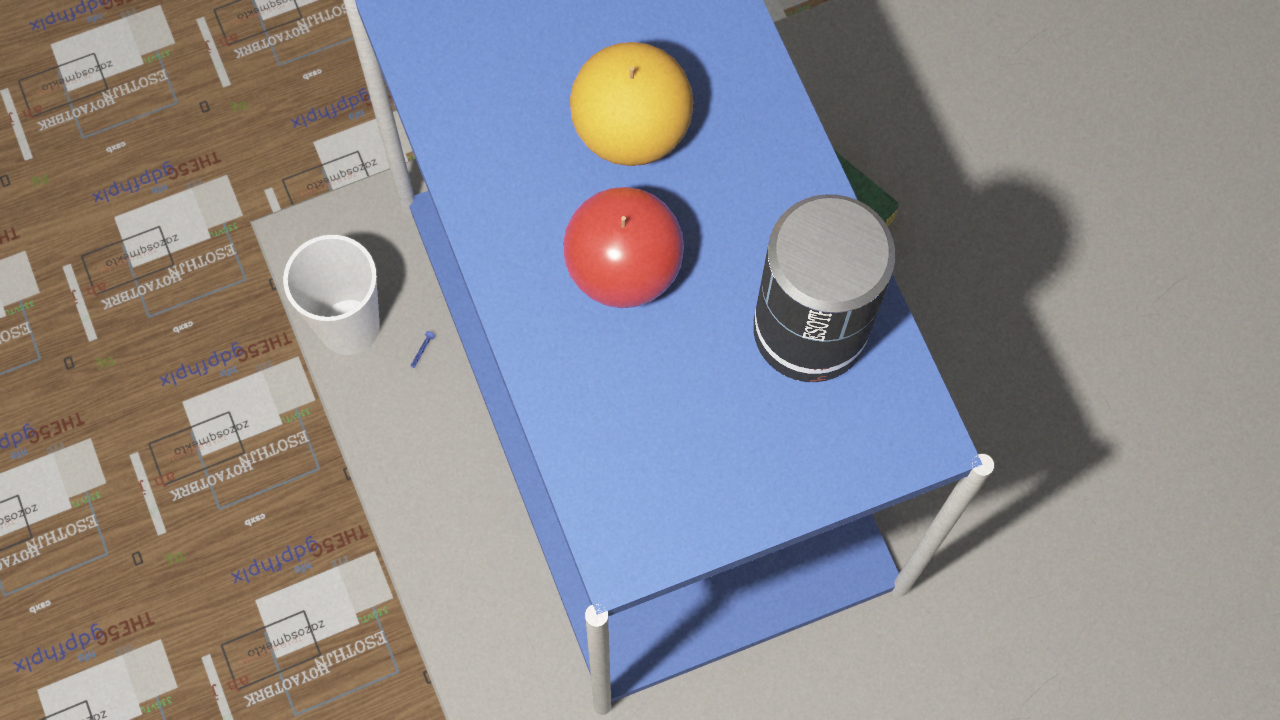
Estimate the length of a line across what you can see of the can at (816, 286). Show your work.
True span ≈ 6.3 cm
Endpoints: (763, 269), (879, 307)
Span in pixels = √((879 − 763)² + (307 − 269)²) = 122 px
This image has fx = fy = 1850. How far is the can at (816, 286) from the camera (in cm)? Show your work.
Distance = focal length × true span ÷ span in pixels = 1850 × 6.3 ÷ 122 = 95.5 cm
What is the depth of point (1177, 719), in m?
1.327
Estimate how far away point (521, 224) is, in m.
1.091
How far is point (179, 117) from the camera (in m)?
2.353
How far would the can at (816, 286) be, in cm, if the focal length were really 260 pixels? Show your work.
Distance = focal length × true span ÷ span in pixels = 260 × 6.3 ÷ 122 = 13.4 cm
